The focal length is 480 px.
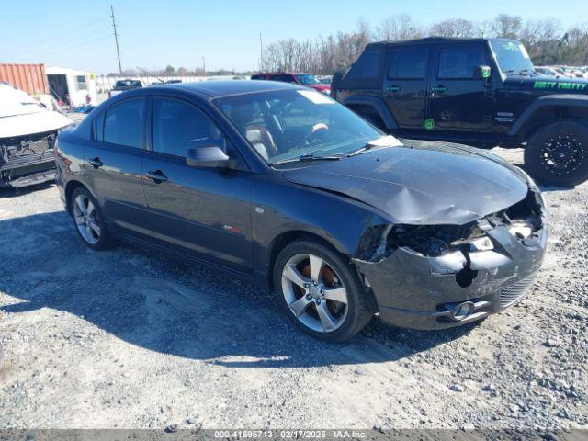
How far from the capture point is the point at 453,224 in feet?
9.57

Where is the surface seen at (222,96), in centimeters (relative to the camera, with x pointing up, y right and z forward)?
(106, -61, 407)

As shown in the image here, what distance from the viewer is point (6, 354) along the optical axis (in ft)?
11.3

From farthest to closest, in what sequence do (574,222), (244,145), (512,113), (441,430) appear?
(512,113), (574,222), (244,145), (441,430)

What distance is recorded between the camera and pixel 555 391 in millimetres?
2781

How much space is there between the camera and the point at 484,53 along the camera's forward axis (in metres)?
7.79

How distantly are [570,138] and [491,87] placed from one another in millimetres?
1412

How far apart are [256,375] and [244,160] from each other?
1562 millimetres

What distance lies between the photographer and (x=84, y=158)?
5059mm

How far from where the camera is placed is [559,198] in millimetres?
6672

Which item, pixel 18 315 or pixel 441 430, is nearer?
pixel 441 430

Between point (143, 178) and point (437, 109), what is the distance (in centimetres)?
565

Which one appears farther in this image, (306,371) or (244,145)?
(244,145)

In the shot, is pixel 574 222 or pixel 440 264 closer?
pixel 440 264

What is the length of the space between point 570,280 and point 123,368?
12.1 feet

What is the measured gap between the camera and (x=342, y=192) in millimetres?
3111

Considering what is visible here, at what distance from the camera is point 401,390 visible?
2875mm

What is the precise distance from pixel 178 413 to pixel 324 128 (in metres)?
2.58

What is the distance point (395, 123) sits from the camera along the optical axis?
8.68 meters

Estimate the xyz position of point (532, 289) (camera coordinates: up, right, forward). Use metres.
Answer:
(-0.58, 1.99, 3.98)

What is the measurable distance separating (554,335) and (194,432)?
249 centimetres

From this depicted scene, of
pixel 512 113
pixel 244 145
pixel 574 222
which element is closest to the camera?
pixel 244 145

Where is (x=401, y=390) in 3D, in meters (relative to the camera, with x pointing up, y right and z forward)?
(-1.03, 0.65, 2.88)
